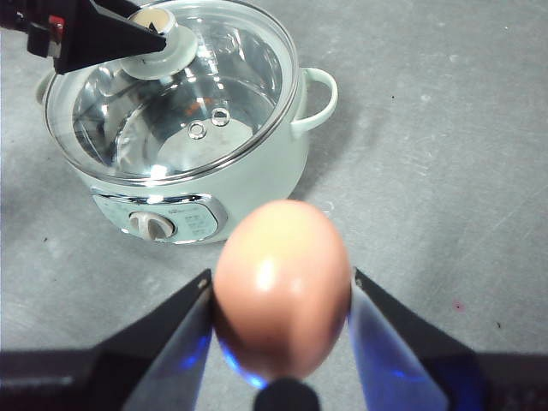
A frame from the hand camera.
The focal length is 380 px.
Question: How far away from the viewer does the lid @ (128,119) sit in centimetres?
Answer: 45.6 centimeters

Question: How far away from the viewer does the brown-orange egg @ (282,282) sit in centimetres?
Answer: 10.1 centimeters

Question: How far away from the viewer does the pot @ (256,184) sit in centimetres?
Answer: 35.0 centimeters

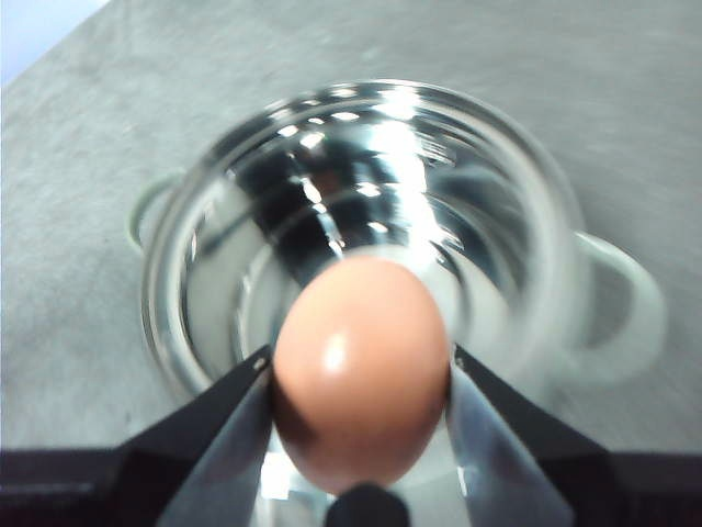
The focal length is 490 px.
Question: How far away from the viewer does the spot at pixel (3,366) sit in centimetres?
Answer: 43.3 centimeters

Question: How far away from the viewer does the spot at pixel (567,83) sit in centimetres?
Answer: 47.2 centimeters

Question: How far away from the viewer does the egg @ (362,368) sit in centimetres?
Answer: 10.1 centimeters

